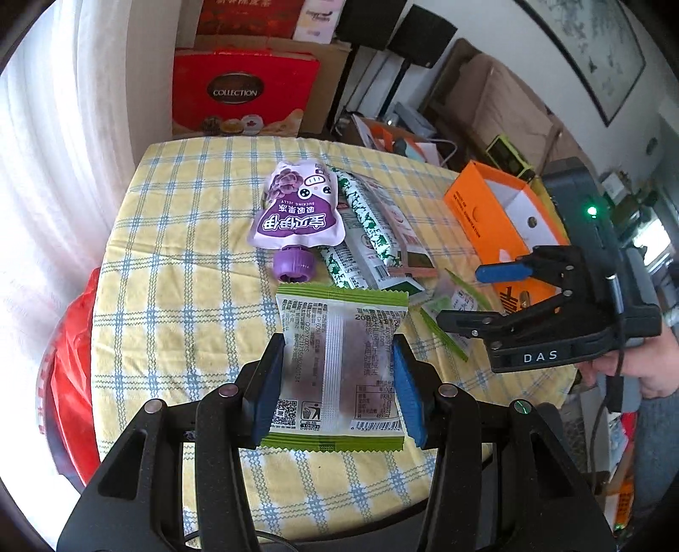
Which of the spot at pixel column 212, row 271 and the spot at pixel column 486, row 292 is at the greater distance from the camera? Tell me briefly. That would be the spot at pixel column 486, row 292.
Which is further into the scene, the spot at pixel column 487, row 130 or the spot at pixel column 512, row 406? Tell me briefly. The spot at pixel column 487, row 130 is further away.
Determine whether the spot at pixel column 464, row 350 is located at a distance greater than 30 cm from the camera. no
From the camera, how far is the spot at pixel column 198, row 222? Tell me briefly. Around 20.1 cm.
